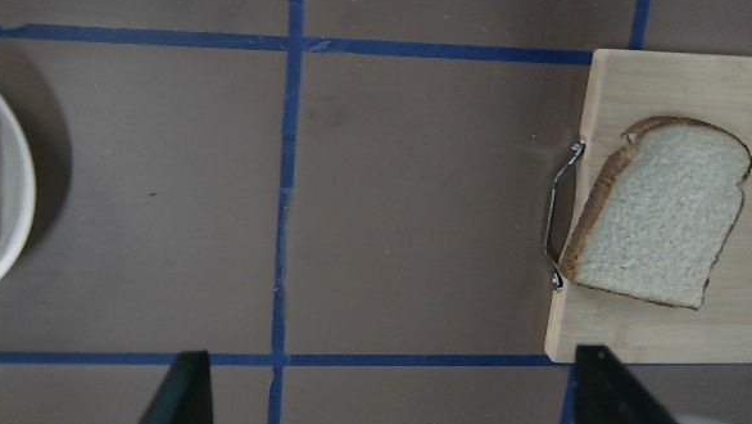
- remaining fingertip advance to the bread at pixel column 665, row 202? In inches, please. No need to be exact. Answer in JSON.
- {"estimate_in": 10}
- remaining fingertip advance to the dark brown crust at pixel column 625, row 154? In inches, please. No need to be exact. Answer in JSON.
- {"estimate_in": 10}
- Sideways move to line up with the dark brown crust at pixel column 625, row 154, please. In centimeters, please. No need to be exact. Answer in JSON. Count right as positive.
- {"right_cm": 18}
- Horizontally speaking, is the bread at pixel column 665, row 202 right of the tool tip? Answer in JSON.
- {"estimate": true}
